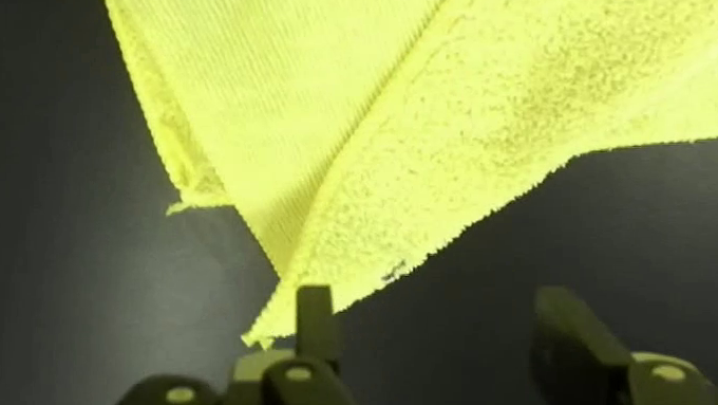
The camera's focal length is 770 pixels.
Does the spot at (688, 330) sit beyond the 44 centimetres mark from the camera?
Nope
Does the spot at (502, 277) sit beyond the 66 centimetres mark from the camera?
Nope
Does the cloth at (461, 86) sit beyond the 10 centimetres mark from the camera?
Yep
